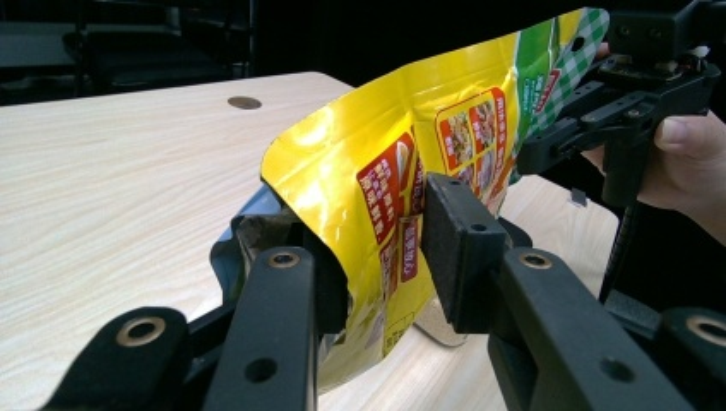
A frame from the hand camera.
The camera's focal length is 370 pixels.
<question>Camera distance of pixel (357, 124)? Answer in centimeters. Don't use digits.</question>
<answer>nine centimetres</answer>
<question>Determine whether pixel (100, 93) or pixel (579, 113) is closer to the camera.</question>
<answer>pixel (579, 113)</answer>
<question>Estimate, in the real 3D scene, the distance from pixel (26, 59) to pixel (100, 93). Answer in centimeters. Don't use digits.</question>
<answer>fifty-nine centimetres</answer>
